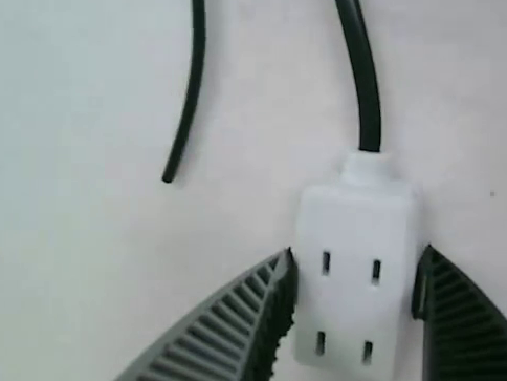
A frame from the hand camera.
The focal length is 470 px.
(1) What's the distance to the white outlet socket block from the camera position?
Solution: Roughly 11.0 centimetres.
(2) The white outlet socket block — real length?
Solution: around 5.2 centimetres
(3) open gripper how much for the white outlet socket block?
Solution: I'd put it at 2.9 centimetres.
